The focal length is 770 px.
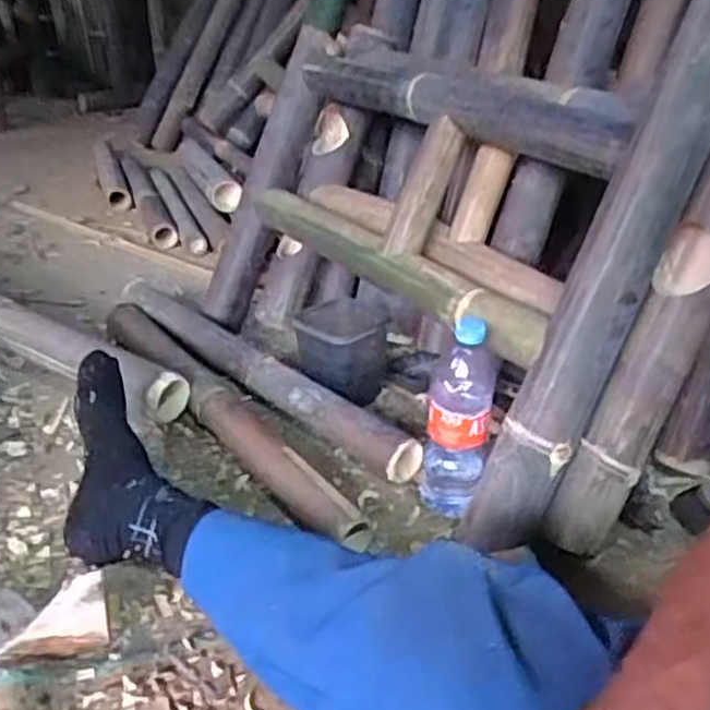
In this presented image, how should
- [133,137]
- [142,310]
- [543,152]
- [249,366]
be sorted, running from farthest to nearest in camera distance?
[133,137] > [142,310] > [249,366] > [543,152]

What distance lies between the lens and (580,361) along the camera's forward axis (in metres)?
0.735

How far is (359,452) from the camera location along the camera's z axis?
3.107ft

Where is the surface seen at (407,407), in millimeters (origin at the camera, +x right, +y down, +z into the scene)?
(74, 74, 1078)

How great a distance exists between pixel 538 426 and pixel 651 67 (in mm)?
535

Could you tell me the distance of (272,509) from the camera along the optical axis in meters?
0.880

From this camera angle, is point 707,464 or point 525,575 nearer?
point 525,575

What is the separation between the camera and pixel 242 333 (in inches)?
49.26

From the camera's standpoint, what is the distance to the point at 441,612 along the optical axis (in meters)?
0.573

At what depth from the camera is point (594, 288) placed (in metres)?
0.725

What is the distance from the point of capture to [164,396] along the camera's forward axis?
994 mm

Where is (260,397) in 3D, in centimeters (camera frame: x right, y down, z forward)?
(-13.1, 5.9, 106.7)

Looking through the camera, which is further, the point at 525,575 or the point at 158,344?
the point at 158,344

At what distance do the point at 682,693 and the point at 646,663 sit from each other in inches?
0.92

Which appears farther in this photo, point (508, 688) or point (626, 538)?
point (626, 538)

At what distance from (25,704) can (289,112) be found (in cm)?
87.3

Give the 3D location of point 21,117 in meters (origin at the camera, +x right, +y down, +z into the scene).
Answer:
(-1.133, -0.808, 2.618)

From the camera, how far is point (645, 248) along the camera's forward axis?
28.00 inches

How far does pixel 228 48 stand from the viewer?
210.0cm

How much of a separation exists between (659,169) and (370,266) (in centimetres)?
38.1

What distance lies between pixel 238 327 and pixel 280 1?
134.8 cm

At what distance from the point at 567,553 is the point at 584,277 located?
293mm

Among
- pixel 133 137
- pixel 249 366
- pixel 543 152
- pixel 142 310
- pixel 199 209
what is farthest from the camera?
pixel 133 137
